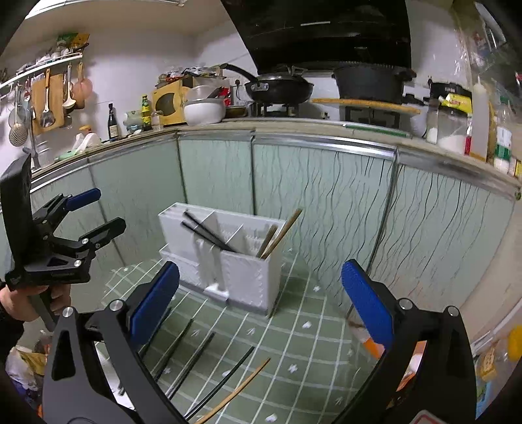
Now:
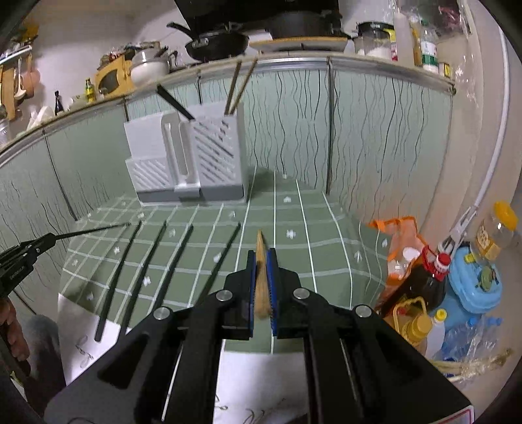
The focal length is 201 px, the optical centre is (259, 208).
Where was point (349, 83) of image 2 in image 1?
[413, 183]
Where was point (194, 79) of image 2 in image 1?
[248, 137]
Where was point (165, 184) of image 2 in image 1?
[196, 283]
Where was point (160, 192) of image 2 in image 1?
[191, 285]
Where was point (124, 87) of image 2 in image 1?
[180, 115]
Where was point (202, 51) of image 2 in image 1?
[262, 94]
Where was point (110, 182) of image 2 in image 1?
[155, 216]
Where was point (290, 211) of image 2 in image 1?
[303, 342]
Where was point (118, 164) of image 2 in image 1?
[164, 199]
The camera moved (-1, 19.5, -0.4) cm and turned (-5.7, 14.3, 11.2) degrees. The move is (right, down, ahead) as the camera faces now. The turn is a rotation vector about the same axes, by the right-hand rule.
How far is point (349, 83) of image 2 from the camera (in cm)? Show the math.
Same point in image 1: (413, 183)
Lens distortion: too large to triangulate
Depth by eye ≈ 45.6 cm
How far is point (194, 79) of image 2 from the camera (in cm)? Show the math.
Same point in image 1: (248, 137)
Lens distortion: too large to triangulate
Depth by eye ≈ 59.0 cm
